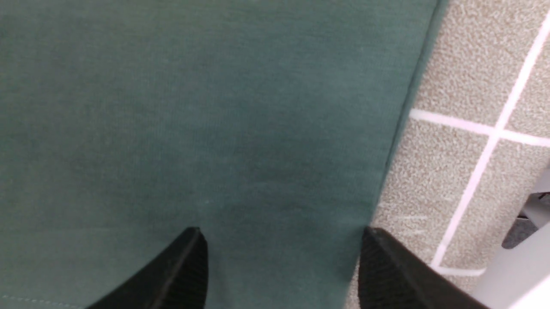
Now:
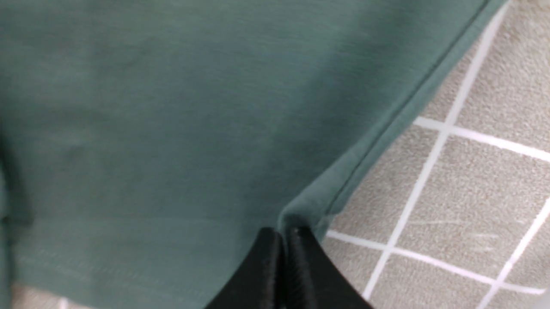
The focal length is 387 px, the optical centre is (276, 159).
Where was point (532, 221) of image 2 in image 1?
[460, 197]
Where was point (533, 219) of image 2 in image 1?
[461, 194]
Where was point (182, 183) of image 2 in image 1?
[70, 187]
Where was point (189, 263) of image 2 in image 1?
[93, 279]
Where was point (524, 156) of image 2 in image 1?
[443, 126]
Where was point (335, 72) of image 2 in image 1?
[226, 44]
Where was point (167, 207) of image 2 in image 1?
[57, 216]
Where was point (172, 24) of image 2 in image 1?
out of view
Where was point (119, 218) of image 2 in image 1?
[3, 234]
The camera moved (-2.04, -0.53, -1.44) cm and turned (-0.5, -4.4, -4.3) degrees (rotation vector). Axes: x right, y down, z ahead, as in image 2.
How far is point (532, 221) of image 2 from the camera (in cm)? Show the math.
In image 1: (460, 197)
Lens distortion: small
With the camera's turn undone = (460, 197) rotated by (0.5, 4.4, 4.3) degrees = (494, 210)
Shift in x = 494 - 532 = -38 px
Pixels from centre = 494 - 276 = 218 px
Depth = (focal length × move right - pixels from centre × move ahead) / shift = (387 × (-2.04) - 218 × (-1.44)) / (-38) = (-789.48 - (-313.92)) / (-38) = -475.56 / (-38) = 12.5 cm
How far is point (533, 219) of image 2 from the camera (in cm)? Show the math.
In image 1: (461, 194)
Lens distortion: small
With the camera's turn undone = (461, 194) rotated by (0.5, 4.4, 4.3) degrees = (496, 207)
Shift in x = 496 - 533 = -37 px
Pixels from centre = 496 - 276 = 220 px
Depth = (focal length × move right - pixels from centre × move ahead) / shift = (387 × (-2.04) - 220 × (-1.44)) / (-37) = (-789.48 - (-316.8)) / (-37) = -472.68 / (-37) = 12.8 cm
